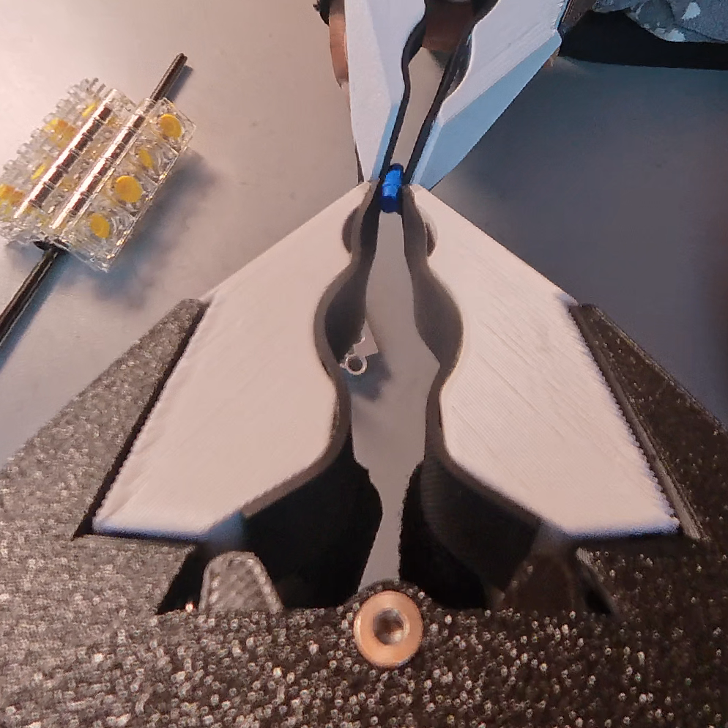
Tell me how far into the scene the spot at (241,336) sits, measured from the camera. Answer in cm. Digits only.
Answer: 9.2
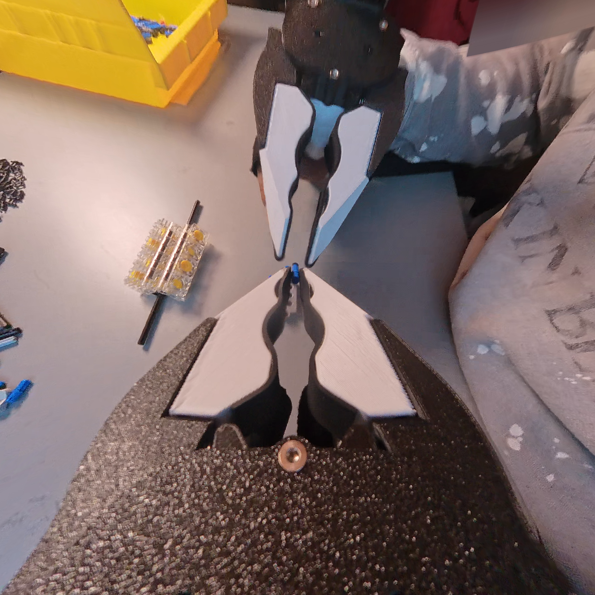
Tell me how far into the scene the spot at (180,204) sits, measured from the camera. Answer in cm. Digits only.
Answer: 26.0
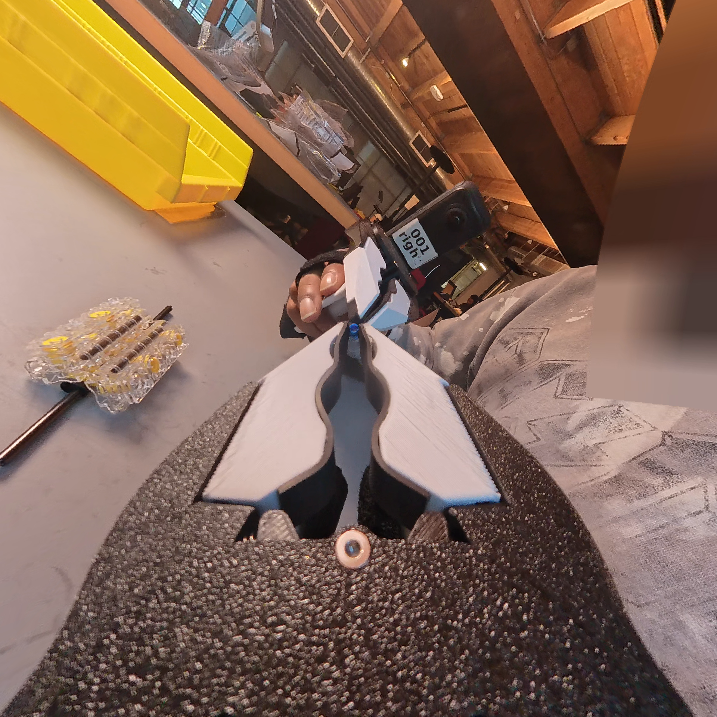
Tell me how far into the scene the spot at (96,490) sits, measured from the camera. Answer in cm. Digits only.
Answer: 13.1
